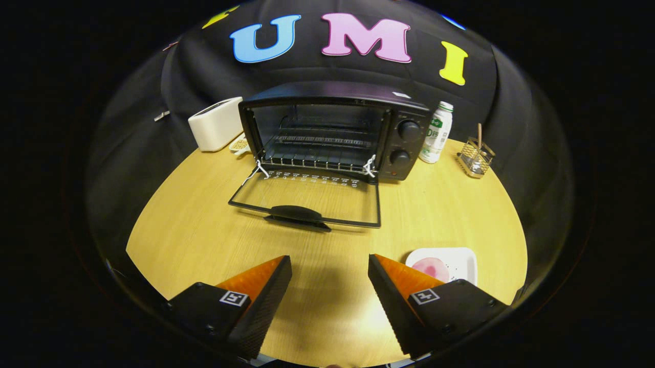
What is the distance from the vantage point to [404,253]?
0.247 metres

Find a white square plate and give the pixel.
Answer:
(460, 258)

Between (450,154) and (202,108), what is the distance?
1052 millimetres

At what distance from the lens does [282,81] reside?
52.2 cm

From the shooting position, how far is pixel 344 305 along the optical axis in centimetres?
18.9

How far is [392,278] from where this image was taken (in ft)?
0.318

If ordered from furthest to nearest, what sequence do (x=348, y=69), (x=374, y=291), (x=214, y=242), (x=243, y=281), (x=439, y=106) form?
(x=348, y=69), (x=439, y=106), (x=214, y=242), (x=374, y=291), (x=243, y=281)

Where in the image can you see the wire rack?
(320,147)

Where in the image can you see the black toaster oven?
(335, 130)

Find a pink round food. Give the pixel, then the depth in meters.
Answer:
(430,269), 0.214 meters

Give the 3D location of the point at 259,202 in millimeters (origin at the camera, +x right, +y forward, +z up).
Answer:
(-146, 316, -28)

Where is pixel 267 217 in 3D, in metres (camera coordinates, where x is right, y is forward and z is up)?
(-0.115, 0.281, -0.055)

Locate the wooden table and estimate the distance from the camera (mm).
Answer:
[204,230], 265 mm

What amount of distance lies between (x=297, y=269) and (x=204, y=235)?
0.689 feet

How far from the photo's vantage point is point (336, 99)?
0.707ft

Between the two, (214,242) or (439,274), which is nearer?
(439,274)

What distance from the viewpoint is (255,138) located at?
28.7 centimetres

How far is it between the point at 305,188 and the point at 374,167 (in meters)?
0.149

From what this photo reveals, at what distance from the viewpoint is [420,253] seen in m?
0.236

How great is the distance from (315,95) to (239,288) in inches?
10.98

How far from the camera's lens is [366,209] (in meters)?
0.311

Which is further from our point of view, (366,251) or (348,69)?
(348,69)
